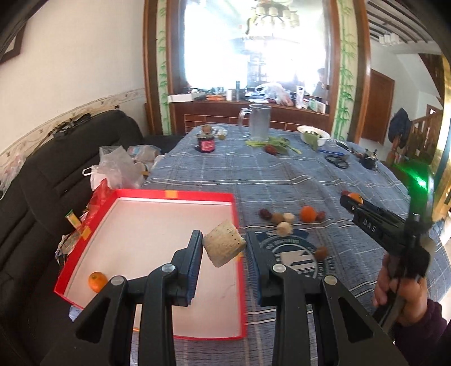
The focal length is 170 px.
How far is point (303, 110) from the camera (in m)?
0.96
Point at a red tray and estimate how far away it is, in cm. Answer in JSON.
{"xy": [180, 193], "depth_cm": 33.6}
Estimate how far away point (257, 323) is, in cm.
16.3
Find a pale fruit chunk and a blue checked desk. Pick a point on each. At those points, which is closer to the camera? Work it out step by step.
Pale fruit chunk: at (223, 247), depth ≈ 11.1 cm
Blue checked desk: at (282, 174), depth ≈ 44.4 cm
Compare the depths: 11.1 < 44.4
Answer: pale fruit chunk
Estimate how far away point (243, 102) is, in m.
1.05
